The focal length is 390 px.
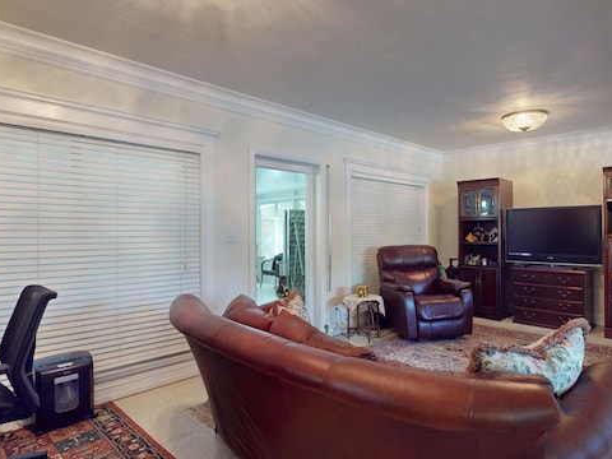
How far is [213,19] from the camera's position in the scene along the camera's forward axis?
241cm

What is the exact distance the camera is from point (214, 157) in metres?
3.66

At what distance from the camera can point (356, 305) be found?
440cm

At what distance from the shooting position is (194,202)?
356cm

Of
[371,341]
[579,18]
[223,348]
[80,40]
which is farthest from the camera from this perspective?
[371,341]

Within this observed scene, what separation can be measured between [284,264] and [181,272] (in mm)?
1409

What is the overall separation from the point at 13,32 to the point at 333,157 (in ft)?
10.0

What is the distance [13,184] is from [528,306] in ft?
18.1

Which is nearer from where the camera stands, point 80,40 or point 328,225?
point 80,40

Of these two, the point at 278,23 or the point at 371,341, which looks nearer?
the point at 278,23

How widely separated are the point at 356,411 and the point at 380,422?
0.09 meters

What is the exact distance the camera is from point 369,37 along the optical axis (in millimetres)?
2576

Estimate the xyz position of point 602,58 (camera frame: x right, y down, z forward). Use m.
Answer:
(2.18, -1.26, 2.75)

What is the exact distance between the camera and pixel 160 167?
338 cm

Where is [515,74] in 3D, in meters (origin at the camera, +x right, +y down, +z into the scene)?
(1.71, -1.26, 3.10)

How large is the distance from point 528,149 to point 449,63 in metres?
3.34

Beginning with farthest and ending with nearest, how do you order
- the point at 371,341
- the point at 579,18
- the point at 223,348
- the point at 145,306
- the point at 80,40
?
the point at 371,341
the point at 145,306
the point at 80,40
the point at 579,18
the point at 223,348

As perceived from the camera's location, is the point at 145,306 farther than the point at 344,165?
No

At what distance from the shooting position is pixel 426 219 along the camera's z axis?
617 centimetres

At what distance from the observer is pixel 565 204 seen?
518 centimetres

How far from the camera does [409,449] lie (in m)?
1.19

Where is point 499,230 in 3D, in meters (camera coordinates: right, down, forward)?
(2.73, 0.01, 5.39)

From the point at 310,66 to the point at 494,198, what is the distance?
3591 millimetres
